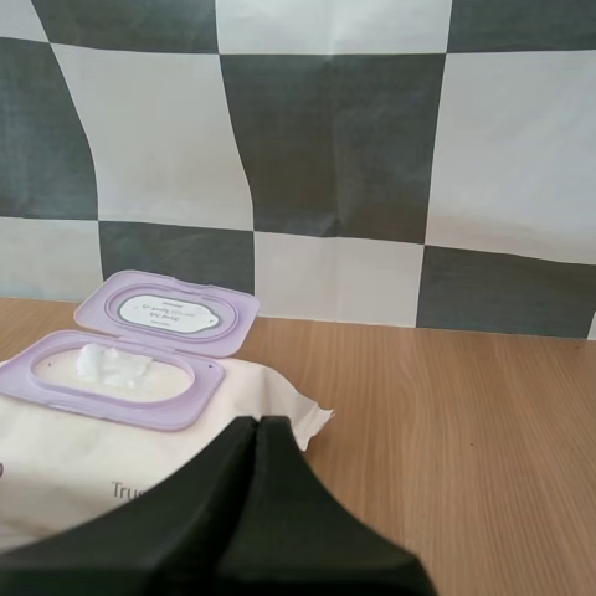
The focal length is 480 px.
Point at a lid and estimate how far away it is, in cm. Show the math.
Position in the image: (153, 309)
Edge pixels: (91, 296), (249, 329)
Size in pixels = sqrt((249 - 91)^2 + (329 - 296)^2) = 161 px
True size ≈ 10.9 cm
Depth = focal length * true size / size in pixels = 480 * 10.9 / 161 = 32.5 cm
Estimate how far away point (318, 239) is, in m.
0.435
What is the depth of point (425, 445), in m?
0.322
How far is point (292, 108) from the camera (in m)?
0.357
